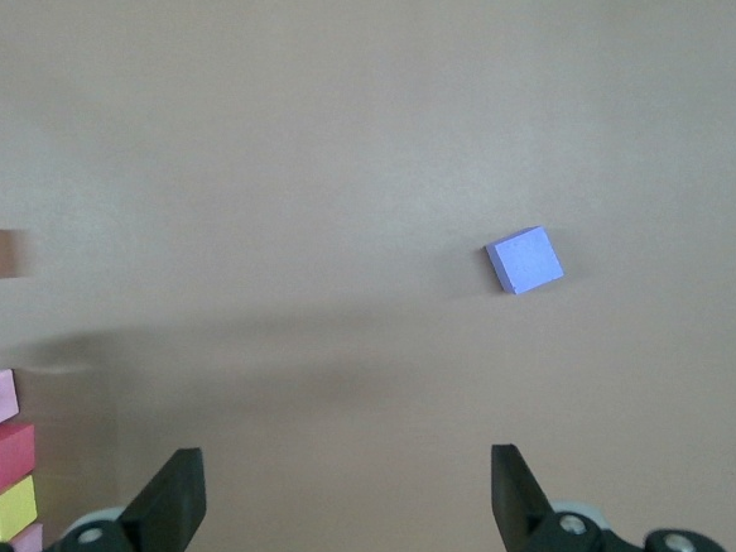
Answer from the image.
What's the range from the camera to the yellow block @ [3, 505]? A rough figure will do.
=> Roughly 59 centimetres.
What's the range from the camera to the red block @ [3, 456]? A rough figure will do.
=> Roughly 59 centimetres.
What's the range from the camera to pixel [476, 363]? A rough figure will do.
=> Roughly 61 centimetres.
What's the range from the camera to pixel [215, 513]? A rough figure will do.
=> Roughly 64 centimetres.
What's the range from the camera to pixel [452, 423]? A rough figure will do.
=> Roughly 62 centimetres.
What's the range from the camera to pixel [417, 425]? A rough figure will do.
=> Roughly 62 centimetres.
